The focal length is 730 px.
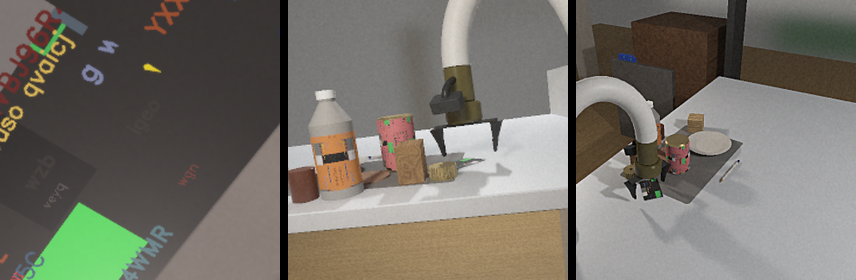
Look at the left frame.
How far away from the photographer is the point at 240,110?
0.119 m

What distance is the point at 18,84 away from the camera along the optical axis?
0.373 ft

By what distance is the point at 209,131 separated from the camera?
120mm

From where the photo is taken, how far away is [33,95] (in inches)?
4.52

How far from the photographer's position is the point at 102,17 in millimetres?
111
